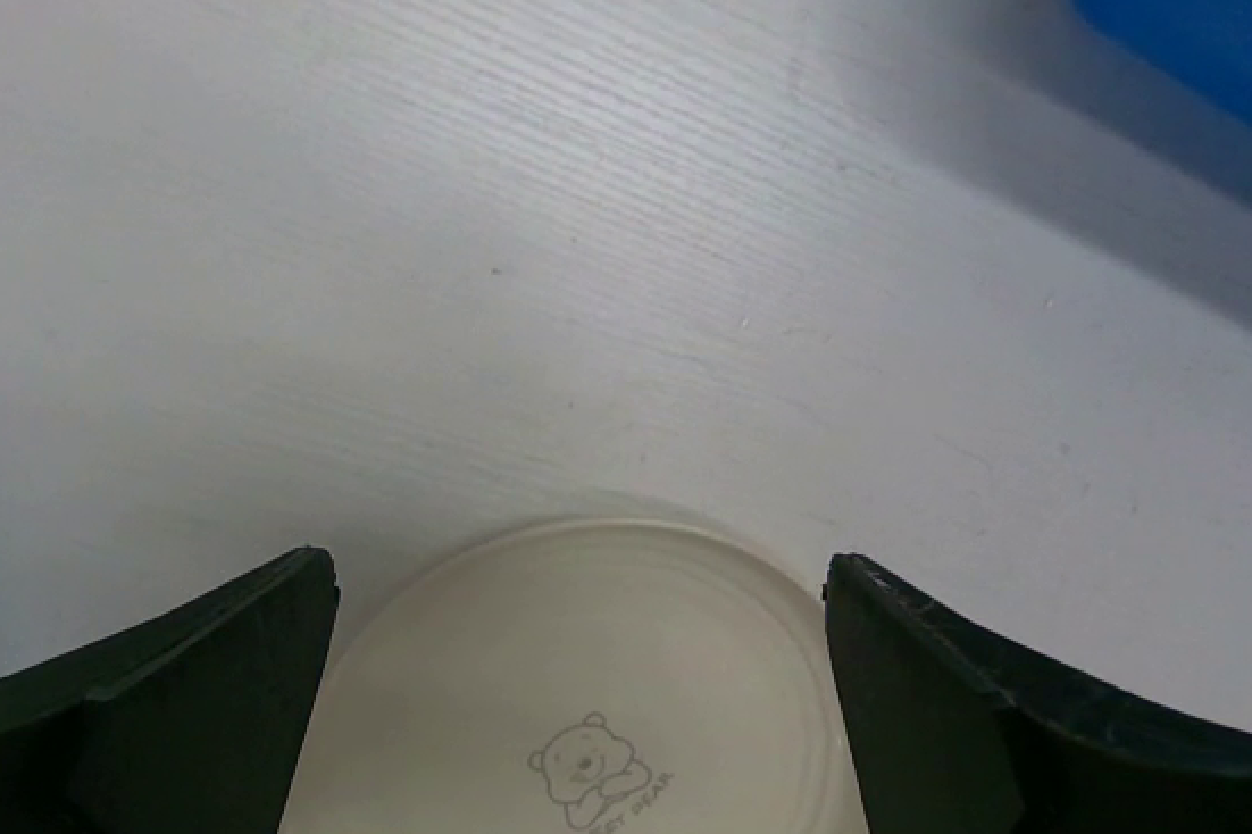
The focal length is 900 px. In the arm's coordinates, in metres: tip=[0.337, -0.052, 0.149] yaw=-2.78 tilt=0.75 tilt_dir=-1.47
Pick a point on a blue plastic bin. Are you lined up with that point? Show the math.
Blue plastic bin: at (1239, 3)
Spot straight below the gripper: (492, 452)
Gap right in the picture ≈ 0.193 m
Gap up in the picture ≈ 0.125 m
Picture right, in the arm's axes = (cos(yaw), sin(yaw)) = (cos(-2.78), sin(-2.78)) = (-0.935, -0.354)
Picture up, in the arm's axes = (-sin(yaw), cos(yaw)) = (0.354, -0.935)
Move = gap right × picture right + gap up × picture up = 0.193 × (-0.935, -0.354) + 0.125 × (0.354, -0.935) = (-0.136, -0.185) m
New position = tip + move = (0.337, -0.052) + (-0.136, -0.185) = (0.201, -0.237) m
Distance to move = √((-0.136)² + (-0.185)²) = 0.230 m
Lined up (within 0.02 m)? 0.230 ≥ 0.02, so no
